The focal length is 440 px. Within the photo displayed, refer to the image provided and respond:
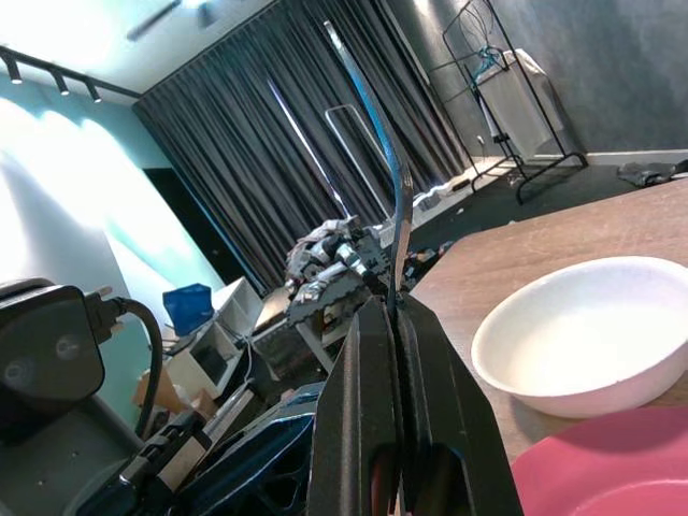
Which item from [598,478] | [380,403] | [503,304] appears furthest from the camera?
[503,304]

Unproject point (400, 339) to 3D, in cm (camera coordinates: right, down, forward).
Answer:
(1.1, 1.7, 8.2)

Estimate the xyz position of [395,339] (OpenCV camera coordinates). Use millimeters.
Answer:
(10, 17, 82)

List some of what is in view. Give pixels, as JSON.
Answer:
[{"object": "fork", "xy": [402, 194]}]

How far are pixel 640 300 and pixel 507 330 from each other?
0.326ft

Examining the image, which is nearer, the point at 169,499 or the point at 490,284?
the point at 169,499

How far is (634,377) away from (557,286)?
0.474ft

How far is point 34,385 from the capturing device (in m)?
0.15

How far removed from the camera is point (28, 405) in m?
0.15

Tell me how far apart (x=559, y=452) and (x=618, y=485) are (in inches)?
1.31

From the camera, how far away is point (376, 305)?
0.09m

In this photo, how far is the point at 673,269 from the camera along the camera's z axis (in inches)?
12.02

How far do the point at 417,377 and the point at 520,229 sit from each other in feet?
2.12

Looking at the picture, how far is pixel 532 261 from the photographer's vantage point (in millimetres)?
545

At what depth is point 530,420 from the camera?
0.31 meters

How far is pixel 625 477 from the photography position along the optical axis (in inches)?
8.95

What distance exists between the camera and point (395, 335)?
8.4 centimetres

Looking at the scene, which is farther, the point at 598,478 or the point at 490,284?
the point at 490,284
